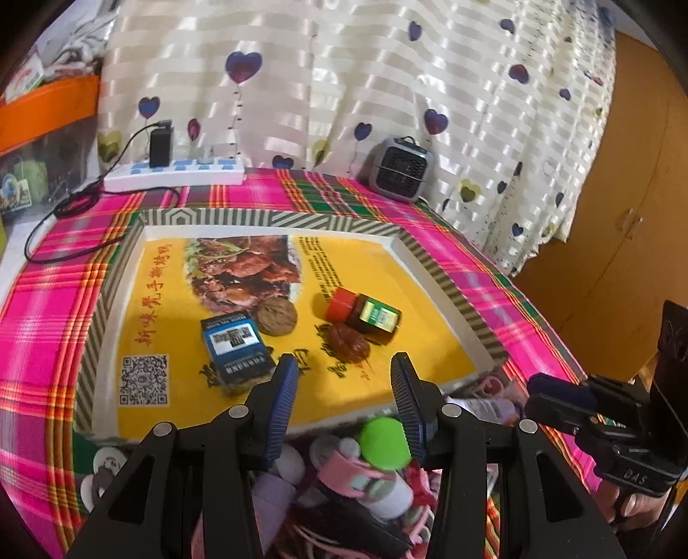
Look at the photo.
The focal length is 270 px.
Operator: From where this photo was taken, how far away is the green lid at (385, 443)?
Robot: 0.129 meters
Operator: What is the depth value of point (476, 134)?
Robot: 0.507 meters
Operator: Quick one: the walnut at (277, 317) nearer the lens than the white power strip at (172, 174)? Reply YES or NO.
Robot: YES
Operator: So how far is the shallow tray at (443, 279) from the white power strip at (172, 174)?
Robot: 0.423 meters
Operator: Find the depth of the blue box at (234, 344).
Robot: 0.155 meters
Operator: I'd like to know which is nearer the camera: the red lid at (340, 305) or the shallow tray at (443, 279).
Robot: the red lid
